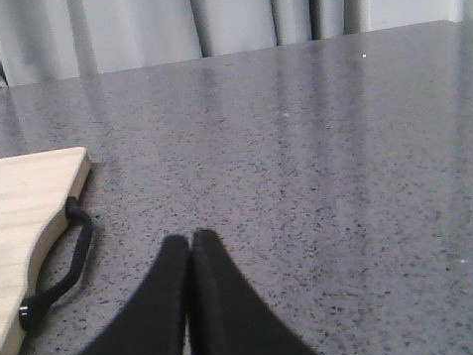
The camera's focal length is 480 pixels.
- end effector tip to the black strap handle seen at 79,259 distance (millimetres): 171
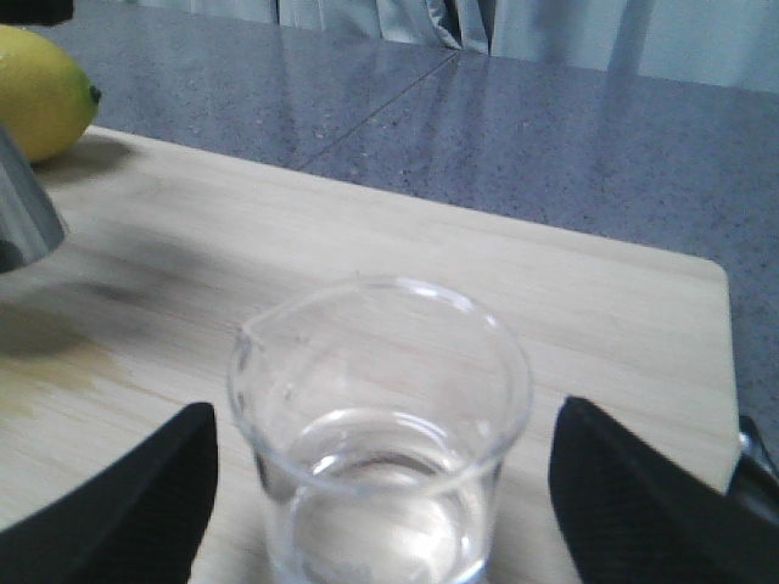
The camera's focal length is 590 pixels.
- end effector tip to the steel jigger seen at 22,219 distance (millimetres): 126
